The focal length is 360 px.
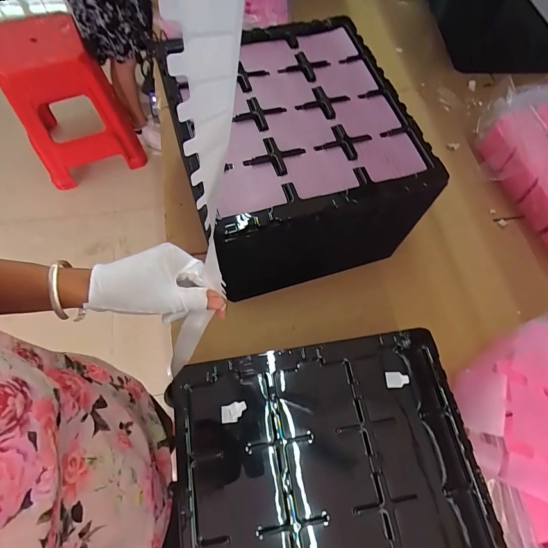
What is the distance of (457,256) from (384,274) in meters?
0.164

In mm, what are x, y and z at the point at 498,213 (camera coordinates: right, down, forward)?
(503, -136, 792)

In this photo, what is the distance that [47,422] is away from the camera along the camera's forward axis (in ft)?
0.786

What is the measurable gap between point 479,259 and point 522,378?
1.034 feet

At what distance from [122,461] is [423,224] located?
705 millimetres

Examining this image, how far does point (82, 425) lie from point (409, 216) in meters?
0.513

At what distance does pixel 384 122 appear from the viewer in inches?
21.39

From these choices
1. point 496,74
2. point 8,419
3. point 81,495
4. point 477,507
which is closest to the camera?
point 8,419

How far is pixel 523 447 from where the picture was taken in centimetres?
50.0

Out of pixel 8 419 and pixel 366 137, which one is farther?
pixel 366 137

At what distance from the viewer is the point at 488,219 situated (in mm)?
787

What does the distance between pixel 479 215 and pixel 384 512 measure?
0.650 m

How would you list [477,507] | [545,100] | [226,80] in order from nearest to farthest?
[226,80] < [477,507] < [545,100]

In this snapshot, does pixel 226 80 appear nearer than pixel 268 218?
Yes

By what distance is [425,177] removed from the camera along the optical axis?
0.501 meters

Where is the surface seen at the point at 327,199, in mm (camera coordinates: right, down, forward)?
(71, -99, 473)

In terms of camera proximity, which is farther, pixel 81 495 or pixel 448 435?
pixel 448 435

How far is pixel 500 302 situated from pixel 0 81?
1.767 meters

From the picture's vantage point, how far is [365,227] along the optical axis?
1.752ft

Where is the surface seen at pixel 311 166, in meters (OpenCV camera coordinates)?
(0.053, -0.152, 0.505)

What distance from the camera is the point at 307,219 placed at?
45.5 cm

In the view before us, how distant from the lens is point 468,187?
813 millimetres

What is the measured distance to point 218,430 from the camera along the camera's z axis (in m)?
0.790
